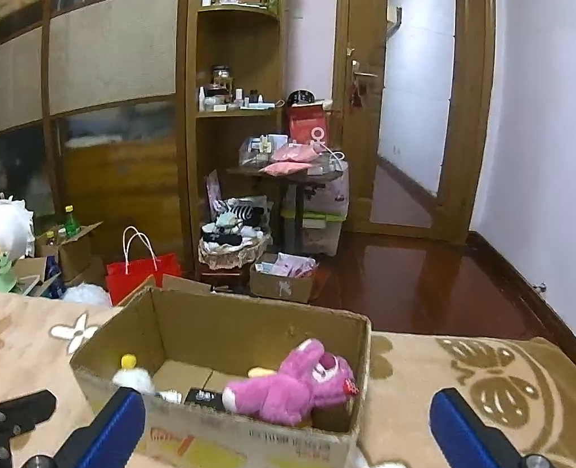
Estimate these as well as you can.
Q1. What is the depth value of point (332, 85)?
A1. 173.0 cm

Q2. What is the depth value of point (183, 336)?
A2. 37.5 cm

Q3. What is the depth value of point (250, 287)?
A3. 132.6 cm

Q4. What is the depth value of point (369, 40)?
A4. 163.9 cm

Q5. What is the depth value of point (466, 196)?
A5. 190.9 cm

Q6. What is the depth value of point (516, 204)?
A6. 153.0 cm

